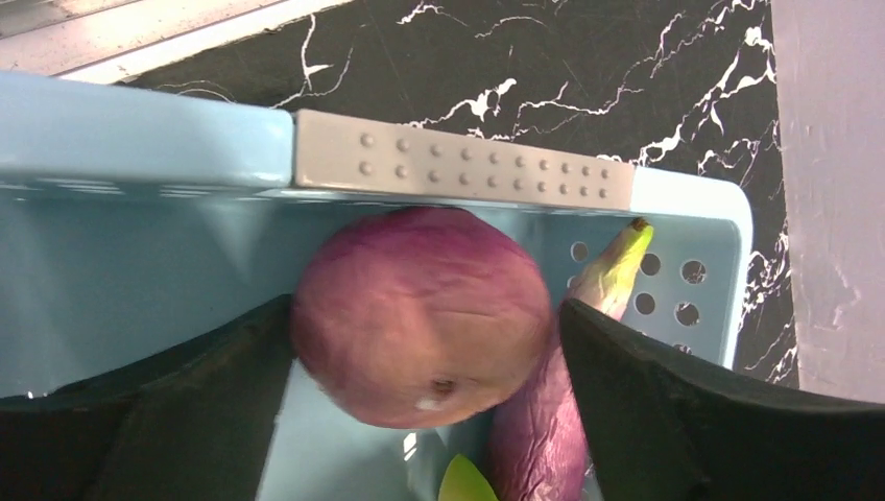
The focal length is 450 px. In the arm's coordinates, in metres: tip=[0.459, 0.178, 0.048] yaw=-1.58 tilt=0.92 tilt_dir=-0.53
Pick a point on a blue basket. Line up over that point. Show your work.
Blue basket: pixel (146, 136)
Where the gripper would land: (427, 308)
Offset right in the picture ≈ -0.076 m
Offset up in the picture ≈ 0.043 m
Picture right, in the arm's axes = (cos(yaw), sin(yaw)) = (cos(-1.58), sin(-1.58)) = (-0.009, -1.000)
Picture up, in the arm's axes = (-sin(yaw), cos(yaw)) = (1.000, -0.009)
Move = offset right · picture right + offset up · picture up = -0.076 · (-0.009, -1.000) + 0.043 · (1.000, -0.009) = (0.044, 0.076) m
New position = tip + move = (0.459, 0.178) + (0.044, 0.076) = (0.503, 0.254) m
Distance to move = √(0.044² + 0.076²) = 0.088 m
Lined up before the move (within 0.02 m)? 0.088 ≥ 0.02, so no
